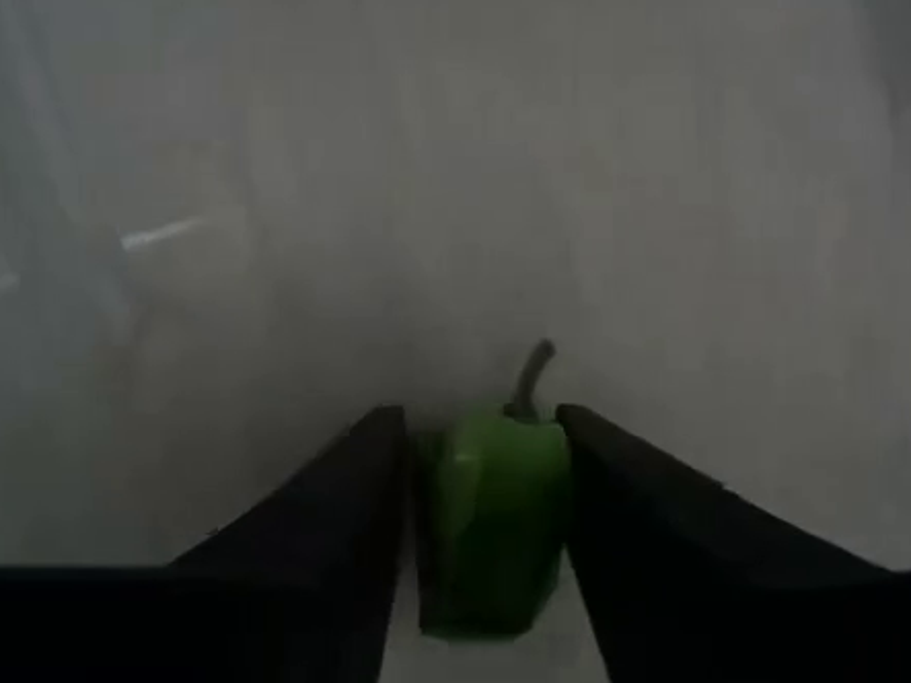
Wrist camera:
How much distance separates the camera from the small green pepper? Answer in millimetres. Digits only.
91
